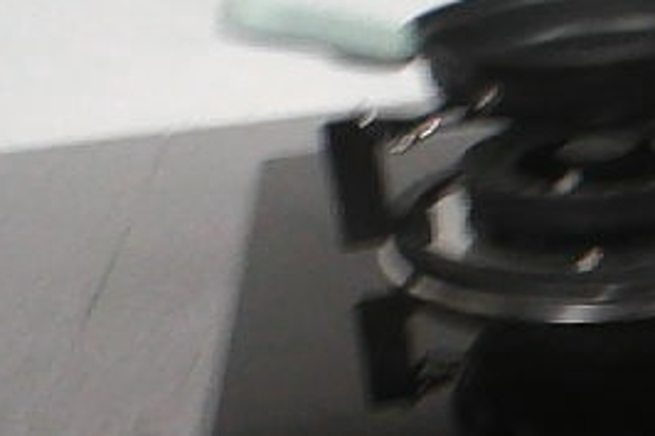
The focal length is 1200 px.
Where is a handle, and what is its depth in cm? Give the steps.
Position in the image: (350, 43)
Opposite edges: (220, 9), (415, 48)
Span in pixels = sqrt((415 - 220)^2 + (48 - 9)^2) = 199 px
Real span ≈ 6.3 cm
Distance from the camera = focal length * real span / span in pixels = 1200 * 6.3 / 199 = 38.0 cm
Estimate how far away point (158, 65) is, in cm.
70.4
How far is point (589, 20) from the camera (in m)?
0.514
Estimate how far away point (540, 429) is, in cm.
34.7
